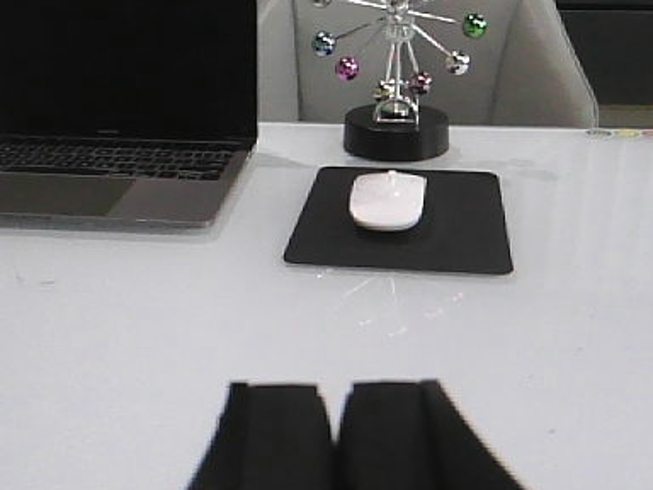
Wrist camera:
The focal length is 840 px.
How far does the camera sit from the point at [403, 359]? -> 19.0in
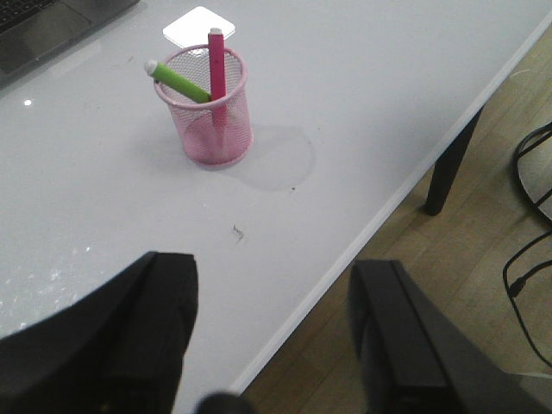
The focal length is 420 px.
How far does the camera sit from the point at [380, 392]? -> 3.2in
